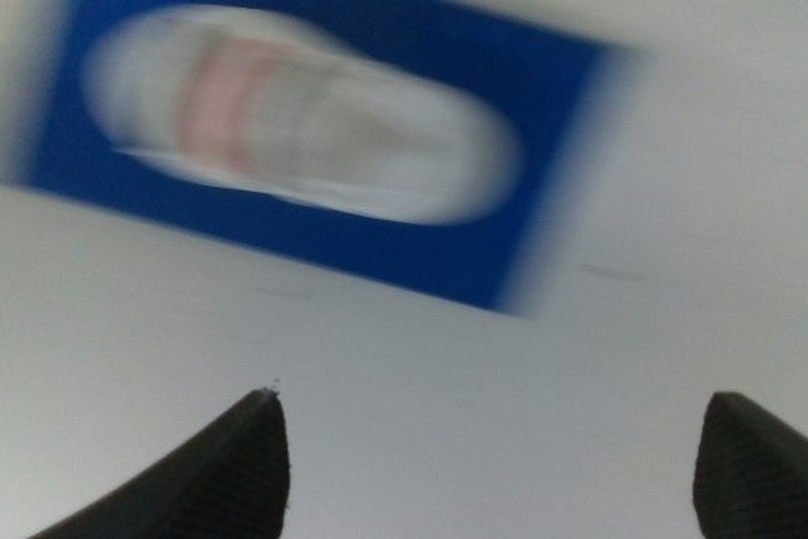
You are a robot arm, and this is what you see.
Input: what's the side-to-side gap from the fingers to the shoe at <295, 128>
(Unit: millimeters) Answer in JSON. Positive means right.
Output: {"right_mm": -61}
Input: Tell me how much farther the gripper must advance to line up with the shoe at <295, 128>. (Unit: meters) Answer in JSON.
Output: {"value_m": 0.139}
